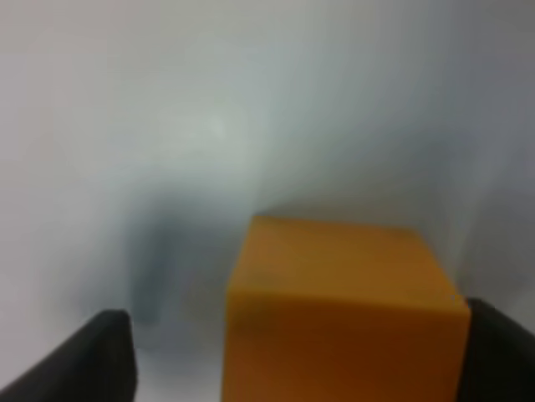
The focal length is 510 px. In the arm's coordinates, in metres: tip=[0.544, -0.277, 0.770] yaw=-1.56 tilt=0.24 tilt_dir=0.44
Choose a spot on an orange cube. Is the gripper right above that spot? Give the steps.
Orange cube: at (342, 302)
Spot straight below the gripper: (279, 328)
Gap right in the picture ≈ 0.011 m
Gap up in the picture ≈ 0.018 m
Picture right, in the arm's axes = (cos(yaw), sin(yaw)) = (cos(-1.56), sin(-1.56)) = (0.011, -1.000)
Picture up, in the arm's axes = (-sin(yaw), cos(yaw)) = (1.000, 0.011)
Move = gap right × picture right + gap up × picture up = 0.011 × (0.011, -1.000) + 0.018 × (1.000, 0.011) = (0.018, -0.011) m
New position = tip + move = (0.544, -0.277) + (0.018, -0.011) = (0.562, -0.288) m
Distance to move = √(0.018² + (-0.011)²) = 0.021 m
Lined up (within 0.02 m)? 0.021 ≥ 0.02, so no
